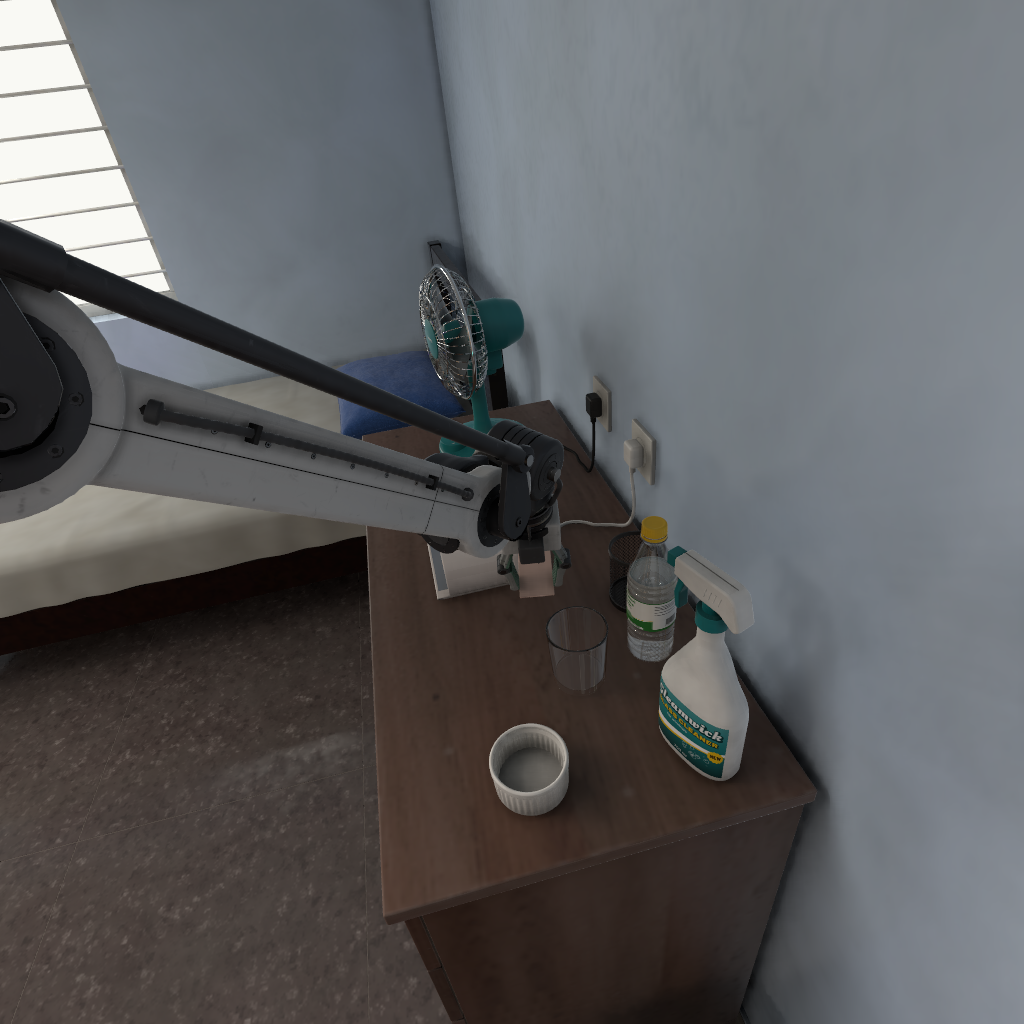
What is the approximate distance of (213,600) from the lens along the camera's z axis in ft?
6.384

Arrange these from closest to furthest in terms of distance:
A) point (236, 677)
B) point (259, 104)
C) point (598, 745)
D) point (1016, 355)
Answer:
point (1016, 355)
point (598, 745)
point (236, 677)
point (259, 104)

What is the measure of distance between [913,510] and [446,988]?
0.777m

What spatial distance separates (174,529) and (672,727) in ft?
5.314

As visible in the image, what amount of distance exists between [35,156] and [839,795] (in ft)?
10.280

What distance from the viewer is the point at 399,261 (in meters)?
2.611

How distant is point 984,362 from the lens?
1.275 ft

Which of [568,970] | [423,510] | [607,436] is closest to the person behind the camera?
[423,510]

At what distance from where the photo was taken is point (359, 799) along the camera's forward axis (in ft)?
5.319

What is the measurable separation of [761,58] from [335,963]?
168.7 centimetres

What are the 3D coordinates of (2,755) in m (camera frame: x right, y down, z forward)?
(-1.551, 0.741, 1.859)

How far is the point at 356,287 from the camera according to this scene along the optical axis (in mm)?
2629

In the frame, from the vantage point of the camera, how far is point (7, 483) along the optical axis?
263 mm

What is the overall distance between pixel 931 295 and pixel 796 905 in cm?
78.6

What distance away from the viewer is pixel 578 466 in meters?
1.278

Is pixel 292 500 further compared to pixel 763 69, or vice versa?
pixel 763 69

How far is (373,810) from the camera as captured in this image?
5.224 ft

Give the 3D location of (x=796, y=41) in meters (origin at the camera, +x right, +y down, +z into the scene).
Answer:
(0.228, -0.377, 0.489)

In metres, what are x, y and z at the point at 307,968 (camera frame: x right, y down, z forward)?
(-0.440, 0.983, 1.314)

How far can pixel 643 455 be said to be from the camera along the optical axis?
3.257ft

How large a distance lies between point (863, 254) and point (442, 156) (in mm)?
2379

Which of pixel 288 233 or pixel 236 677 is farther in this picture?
pixel 288 233

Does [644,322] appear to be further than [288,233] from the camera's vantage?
No
